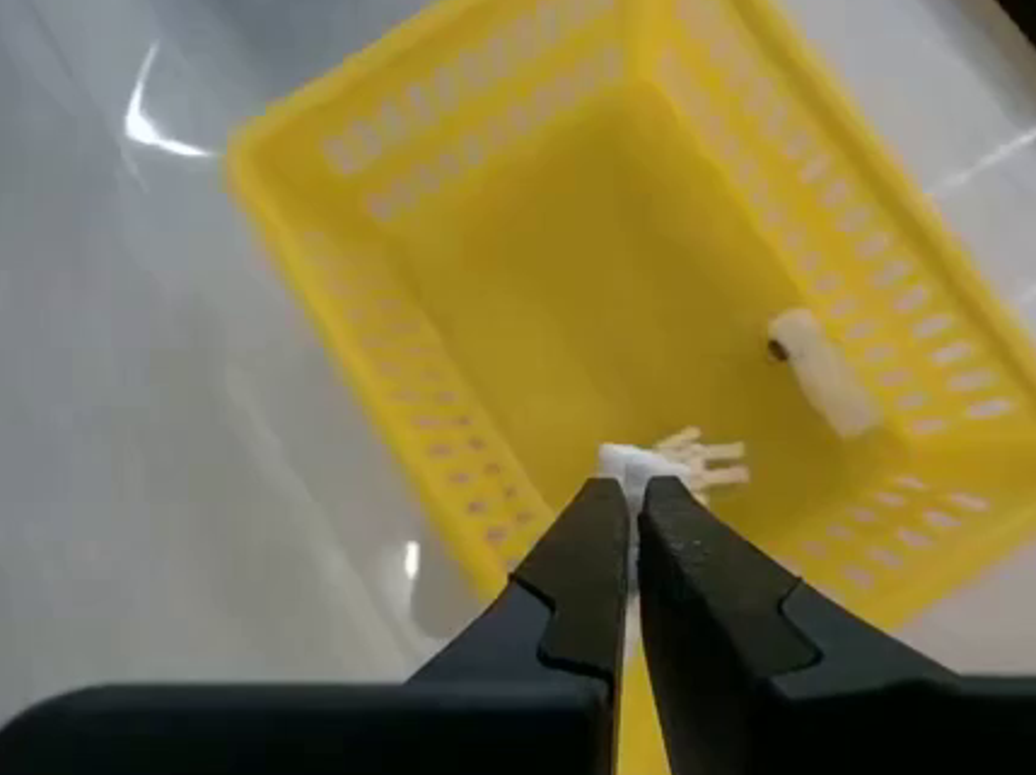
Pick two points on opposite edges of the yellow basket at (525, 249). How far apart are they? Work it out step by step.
True span ≈ 11.4 cm
Edges: (408, 477), (896, 169)
Span in the image = √((896 - 408)² + (477 - 169)²) = 577 px
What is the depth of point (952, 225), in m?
0.211
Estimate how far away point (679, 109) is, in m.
0.207
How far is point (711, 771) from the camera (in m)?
0.074
